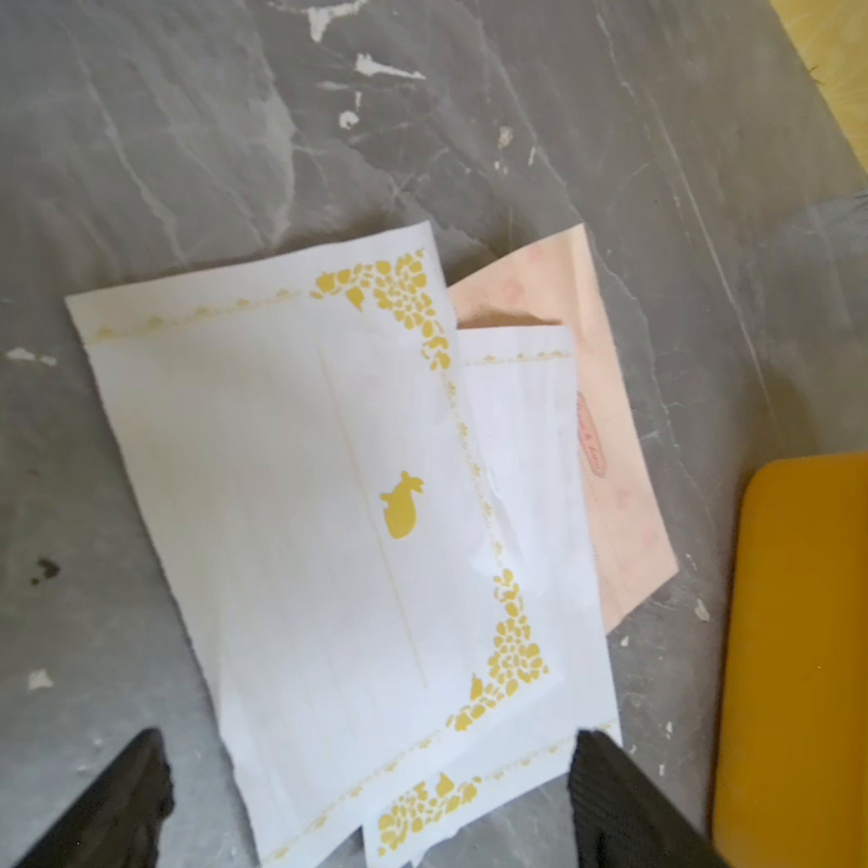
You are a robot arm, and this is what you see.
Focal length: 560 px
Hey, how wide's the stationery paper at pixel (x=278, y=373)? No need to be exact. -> Best guess: 0.10 metres.
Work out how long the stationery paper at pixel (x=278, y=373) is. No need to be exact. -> close to 0.14 metres
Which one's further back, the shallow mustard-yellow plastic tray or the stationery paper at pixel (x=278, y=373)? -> The shallow mustard-yellow plastic tray lies farther out.
